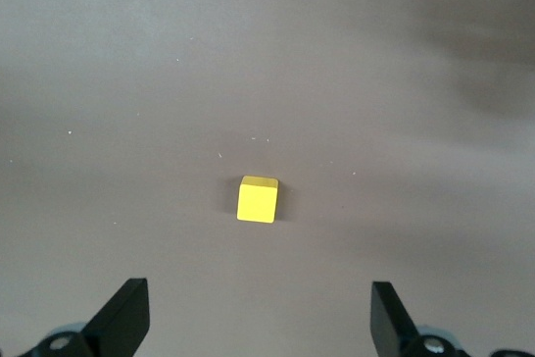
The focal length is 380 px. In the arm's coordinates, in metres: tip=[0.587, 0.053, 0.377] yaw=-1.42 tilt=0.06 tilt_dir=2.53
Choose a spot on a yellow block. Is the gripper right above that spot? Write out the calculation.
Yellow block: at (259, 190)
Where the gripper would land: (288, 152)
Error right in the image ≈ -0.038 m
Error up in the image ≈ -0.041 m
Image right, in the arm's axes = (cos(yaw), sin(yaw)) = (cos(-1.42), sin(-1.42)) = (0.150, -0.989)
Image up, in the arm's axes = (-sin(yaw), cos(yaw)) = (0.989, 0.150)
Move = error right × image right + error up × image up = -0.038 × (0.150, -0.989) + (-0.041) × (0.989, 0.150) = (-0.046, 0.031) m
Goal = tip + move = (0.587, 0.053) + (-0.046, 0.031) = (0.541, 0.084) m
Distance to move = √((-0.046)² + 0.031²) = 0.055 m
Lined up (within 0.02 m)? 0.055 ≥ 0.02, so no
